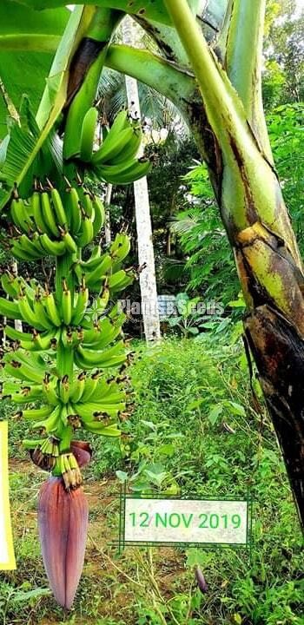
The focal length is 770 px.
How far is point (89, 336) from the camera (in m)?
2.17
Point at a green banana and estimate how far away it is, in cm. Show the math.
Location: (88, 134)
Edge pixels: (84, 161), (92, 107)
Size in pixels = √((92 − 84)² + (161 − 107)²) = 55 px
Real size ≈ 15.4 cm
Distance = focal length × real size ÷ size in pixels = 770 × 15.4 ÷ 55 = 215.6 cm
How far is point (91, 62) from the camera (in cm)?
220.2
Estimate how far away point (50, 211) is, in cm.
214.0
